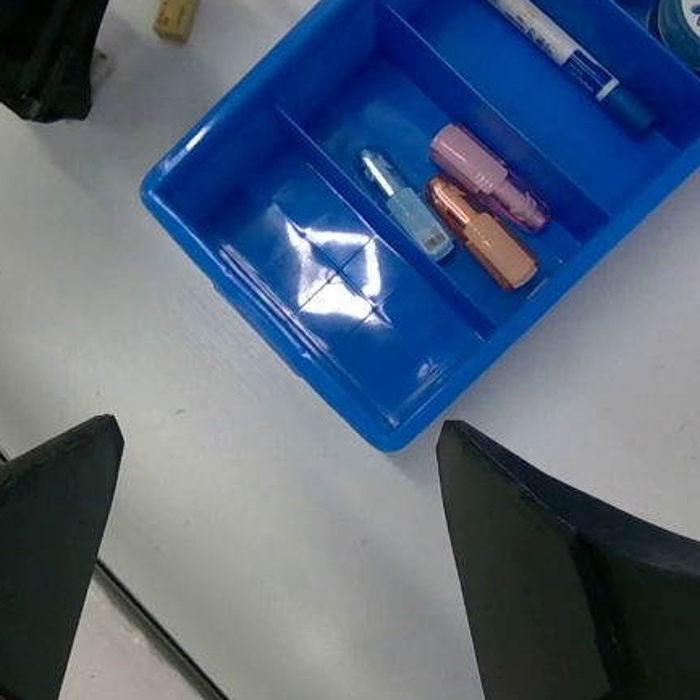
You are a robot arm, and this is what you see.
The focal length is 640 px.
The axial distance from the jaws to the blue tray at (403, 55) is 0.303 m.
